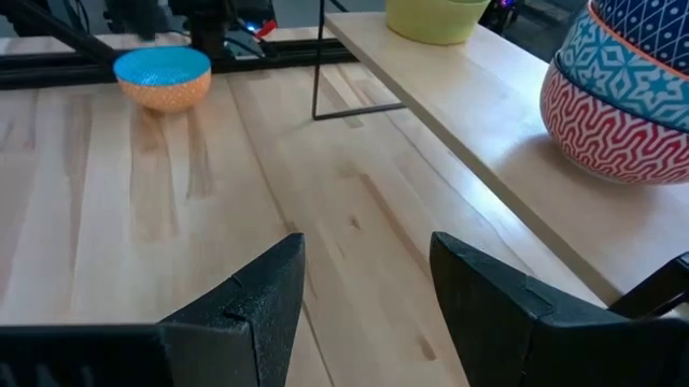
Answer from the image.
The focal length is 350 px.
left/right + up/down from the tool axis to the blue-and-white bowl near [644, 87]
Right by 13.8cm and up by 4.4cm
fingertips to the blue-and-white bowl near [644, 87], forward component along the tool axis only?
~8.3cm
